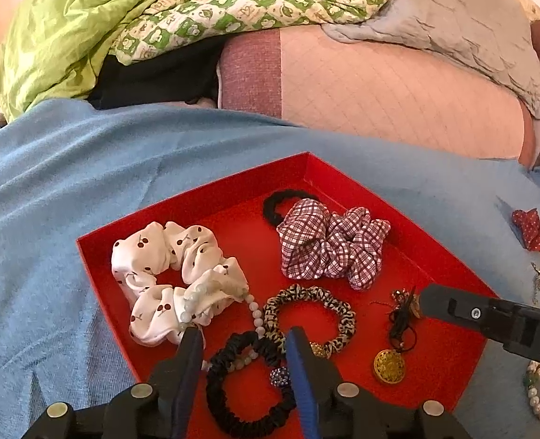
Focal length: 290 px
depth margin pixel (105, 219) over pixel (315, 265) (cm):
4
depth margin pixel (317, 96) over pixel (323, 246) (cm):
27
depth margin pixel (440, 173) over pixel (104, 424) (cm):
35
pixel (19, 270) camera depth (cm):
18
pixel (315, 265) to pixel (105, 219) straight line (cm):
19
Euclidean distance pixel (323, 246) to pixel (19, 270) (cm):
25
